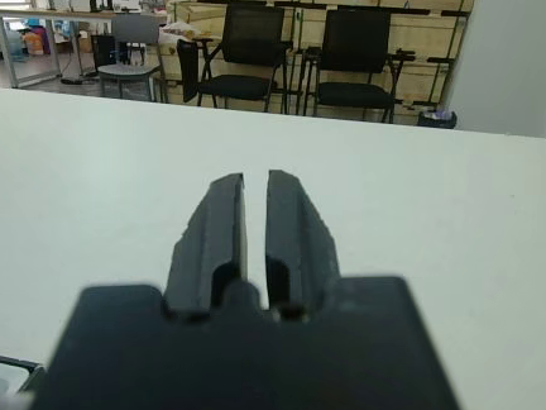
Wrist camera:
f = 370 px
Prompt: Give me the depth of pixel [378, 223]. In m, please.
Response: 0.35 m or so.

Prompt: Is it pixel [212, 156] or pixel [424, 98] that's closer to the camera?
Response: Looks like pixel [212, 156].

Prompt: Is pixel [330, 1] more than 6 m from where the picture was taken?
Response: no

